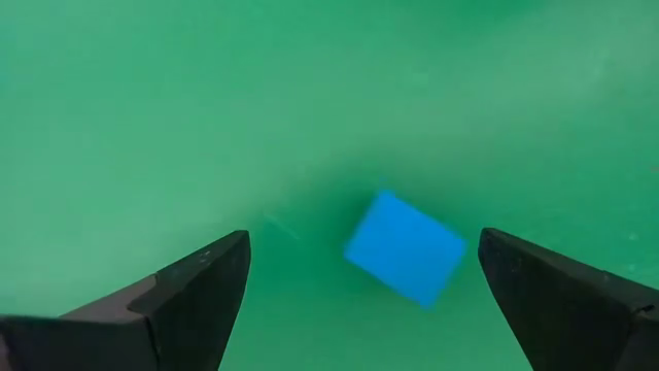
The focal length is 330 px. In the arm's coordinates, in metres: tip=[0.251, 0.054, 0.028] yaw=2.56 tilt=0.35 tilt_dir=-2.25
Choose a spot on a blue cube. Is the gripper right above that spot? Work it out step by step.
Blue cube: pixel (405, 247)
Spot straight below the gripper: (363, 247)
Error right in the picture ≈ 0.013 m
Error up in the picture ≈ 0.000 m
Picture right, in the arm's axes = (cos(yaw), sin(yaw)) = (cos(2.56), sin(2.56)) = (-0.836, 0.549)
Picture up, in the arm's axes = (-sin(yaw), cos(yaw)) = (-0.549, -0.836)
Move = error right * picture right + error up * picture up = 0.013 * (-0.836, 0.549) + 0.000 * (-0.549, -0.836) = (-0.011, 0.007) m
New position = tip + move = (0.251, 0.054) + (-0.011, 0.007) = (0.240, 0.061) m
Distance to move = sqrt((-0.011)^2 + 0.007^2) = 0.013 m
Lined up (within 0.02 m)? 0.013 < 0.02, so yes
